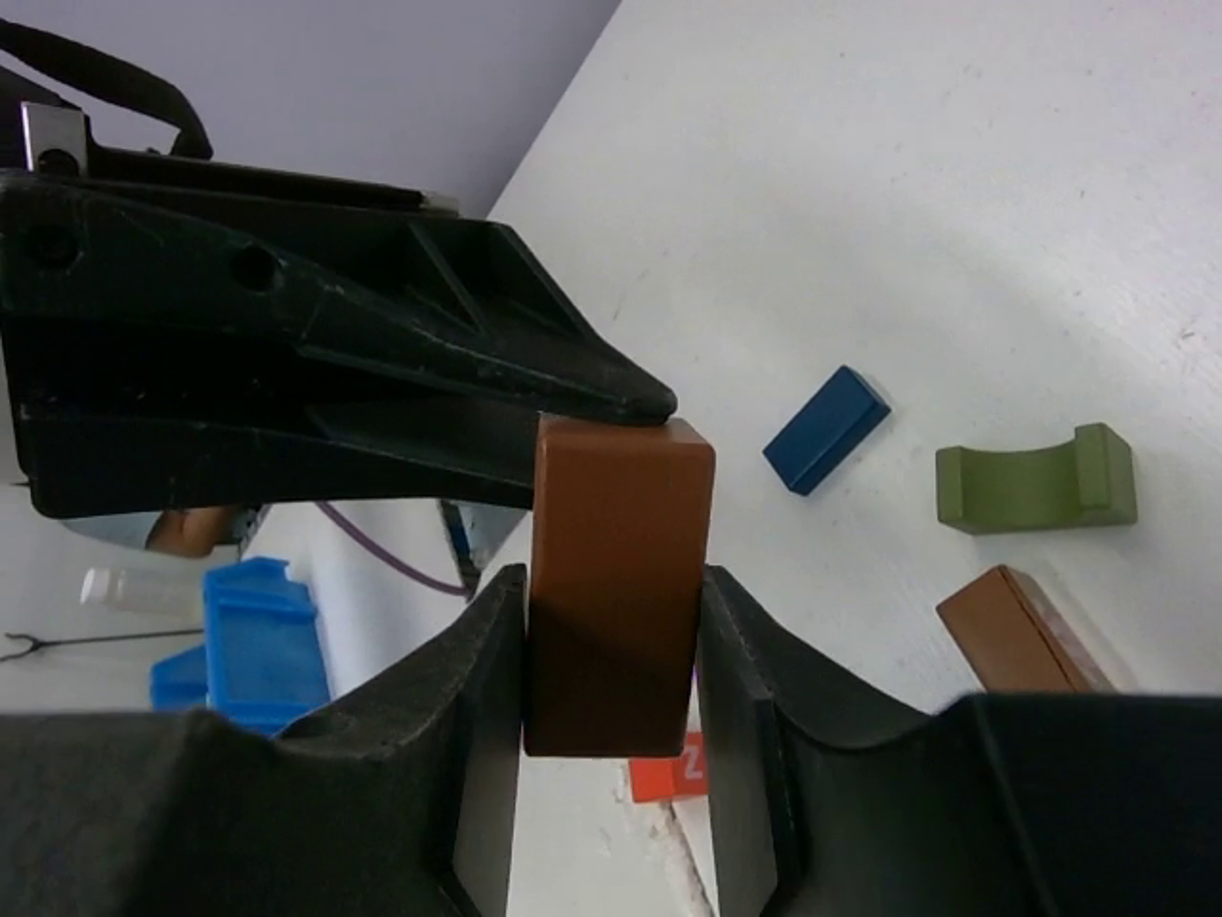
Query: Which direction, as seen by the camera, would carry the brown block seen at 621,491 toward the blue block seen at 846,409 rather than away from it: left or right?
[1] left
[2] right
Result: [2]
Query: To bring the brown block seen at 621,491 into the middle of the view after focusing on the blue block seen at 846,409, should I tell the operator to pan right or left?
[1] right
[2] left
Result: [2]
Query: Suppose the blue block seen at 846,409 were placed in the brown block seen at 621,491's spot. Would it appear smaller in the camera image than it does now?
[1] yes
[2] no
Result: [2]
